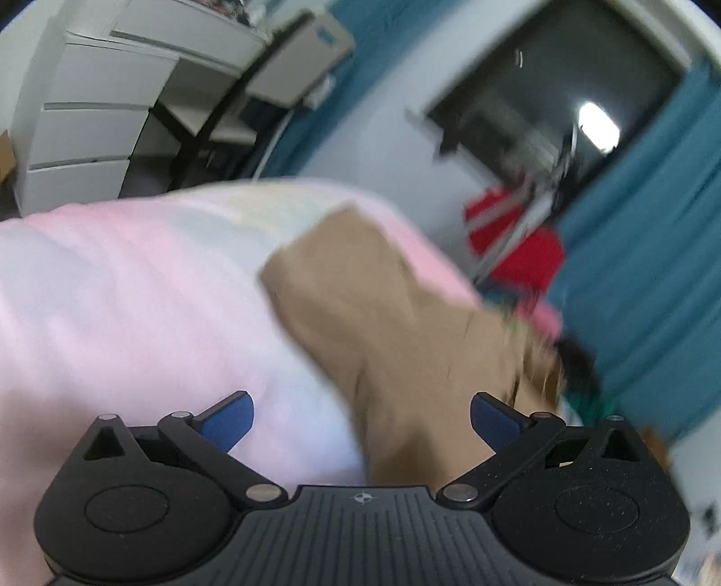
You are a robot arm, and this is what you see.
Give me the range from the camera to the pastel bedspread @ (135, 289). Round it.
I'd say 13cm.
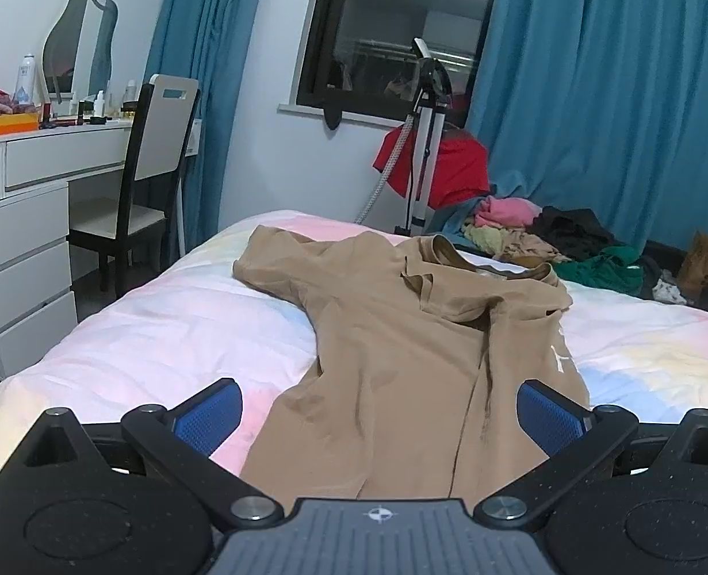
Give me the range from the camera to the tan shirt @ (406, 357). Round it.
I'd say 45cm.
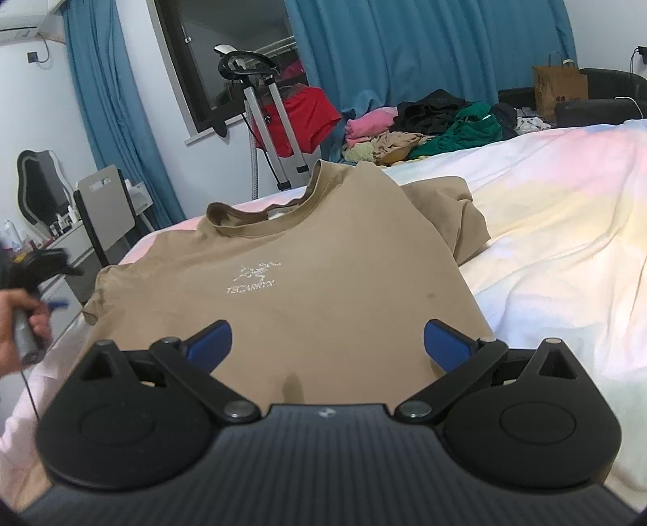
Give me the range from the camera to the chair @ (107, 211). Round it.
I'd say 113cm.
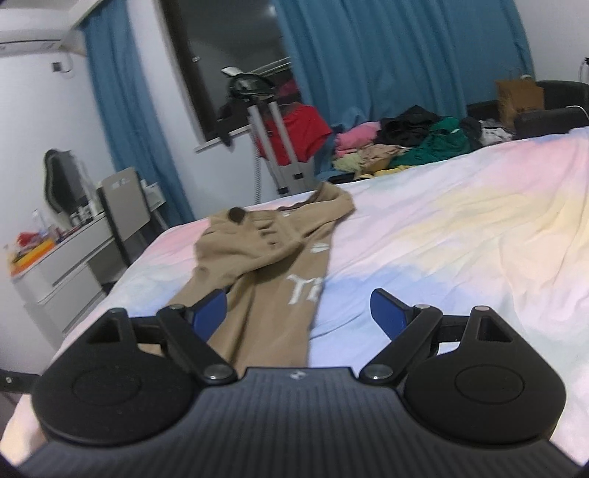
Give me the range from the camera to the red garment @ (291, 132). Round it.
I'd say 127cm.
